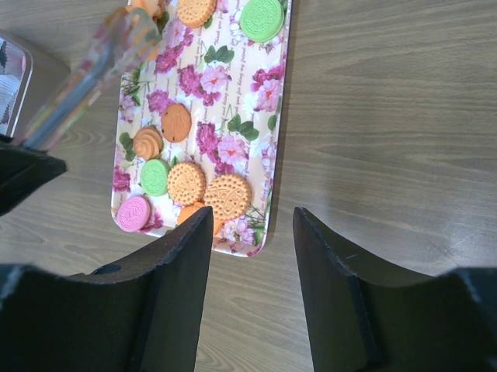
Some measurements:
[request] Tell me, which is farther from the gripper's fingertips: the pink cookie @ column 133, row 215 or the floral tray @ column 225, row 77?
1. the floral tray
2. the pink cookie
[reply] 2.
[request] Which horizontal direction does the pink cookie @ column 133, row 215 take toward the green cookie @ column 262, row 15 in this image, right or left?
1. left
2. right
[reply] 2.
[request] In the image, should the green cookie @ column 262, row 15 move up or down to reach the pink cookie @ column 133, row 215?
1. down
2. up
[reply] 1.
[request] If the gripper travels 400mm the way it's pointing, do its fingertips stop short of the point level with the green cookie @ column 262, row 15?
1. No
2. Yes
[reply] 1.
